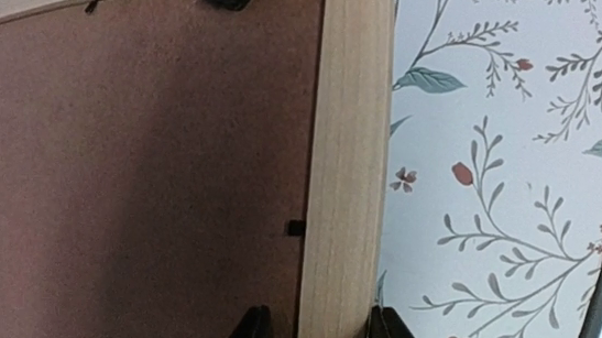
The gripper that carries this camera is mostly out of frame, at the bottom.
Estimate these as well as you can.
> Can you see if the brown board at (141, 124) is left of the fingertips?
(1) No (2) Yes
(2)
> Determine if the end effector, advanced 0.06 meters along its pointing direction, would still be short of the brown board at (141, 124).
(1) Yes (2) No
(2)
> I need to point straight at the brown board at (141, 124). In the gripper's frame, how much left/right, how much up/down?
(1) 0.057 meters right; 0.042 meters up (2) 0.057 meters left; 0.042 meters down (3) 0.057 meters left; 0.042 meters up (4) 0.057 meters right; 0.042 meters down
(3)
